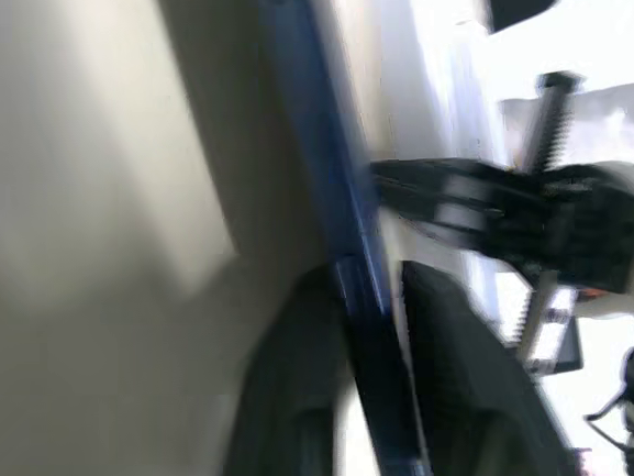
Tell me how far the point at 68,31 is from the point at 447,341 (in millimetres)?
73

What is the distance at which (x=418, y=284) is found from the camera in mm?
84

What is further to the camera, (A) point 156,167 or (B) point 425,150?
(B) point 425,150

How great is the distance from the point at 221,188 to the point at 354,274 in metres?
0.031

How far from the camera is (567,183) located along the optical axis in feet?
0.517

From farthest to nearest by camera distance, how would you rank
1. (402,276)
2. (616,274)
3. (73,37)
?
(616,274), (402,276), (73,37)

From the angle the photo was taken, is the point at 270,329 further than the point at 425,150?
No

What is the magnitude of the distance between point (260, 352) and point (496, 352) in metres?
0.037

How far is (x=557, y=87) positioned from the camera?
0.174 meters

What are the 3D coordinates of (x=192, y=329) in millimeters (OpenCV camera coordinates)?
(-22, 16, 77)

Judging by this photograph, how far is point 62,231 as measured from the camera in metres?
0.060

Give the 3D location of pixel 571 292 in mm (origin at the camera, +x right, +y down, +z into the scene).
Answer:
(95, 21, 158)

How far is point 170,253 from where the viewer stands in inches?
2.95

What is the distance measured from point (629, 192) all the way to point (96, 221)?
162mm

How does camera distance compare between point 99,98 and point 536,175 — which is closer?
point 99,98

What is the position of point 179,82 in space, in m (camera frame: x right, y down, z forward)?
(-0.025, -0.029, 0.081)

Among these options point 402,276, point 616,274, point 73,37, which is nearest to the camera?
point 73,37

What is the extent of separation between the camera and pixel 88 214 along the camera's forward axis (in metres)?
0.064

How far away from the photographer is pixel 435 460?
68 millimetres

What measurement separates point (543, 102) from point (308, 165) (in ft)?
0.469

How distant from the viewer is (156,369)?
0.070 m

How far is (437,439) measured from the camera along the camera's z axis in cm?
6.7

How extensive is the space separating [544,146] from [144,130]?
161 mm
